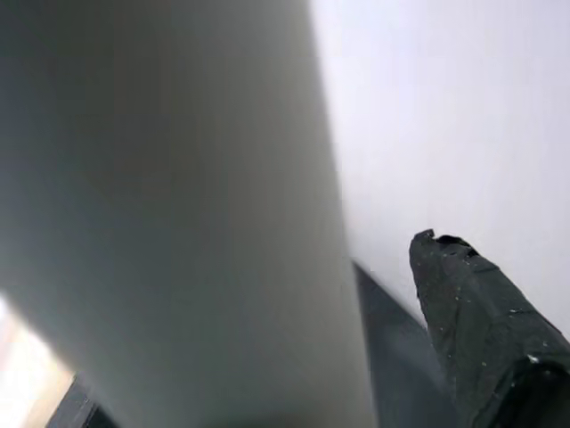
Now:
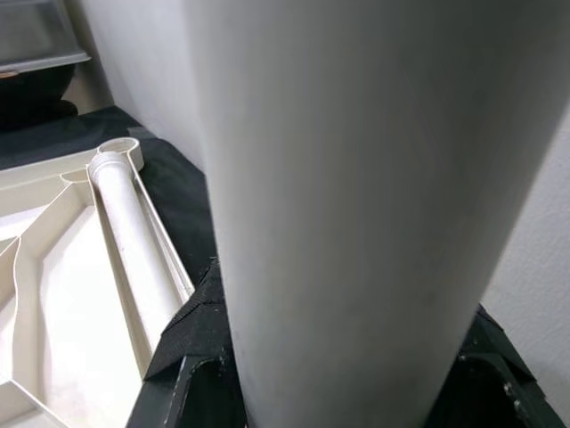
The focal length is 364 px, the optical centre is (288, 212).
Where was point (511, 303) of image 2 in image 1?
out of view
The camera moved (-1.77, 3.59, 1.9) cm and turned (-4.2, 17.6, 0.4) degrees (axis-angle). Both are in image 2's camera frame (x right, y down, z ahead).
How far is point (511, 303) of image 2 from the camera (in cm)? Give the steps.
In image 1: out of view, so can't triangulate
Depth: about 25.0 cm
